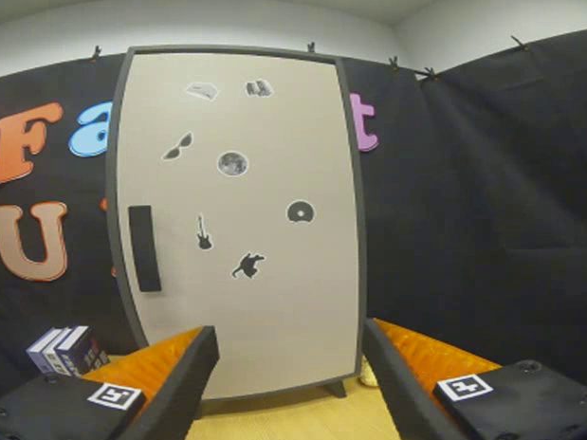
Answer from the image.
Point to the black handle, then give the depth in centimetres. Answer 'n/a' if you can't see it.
<145, 247>, 40 cm

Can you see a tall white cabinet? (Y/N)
Y

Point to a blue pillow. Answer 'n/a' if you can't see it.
n/a

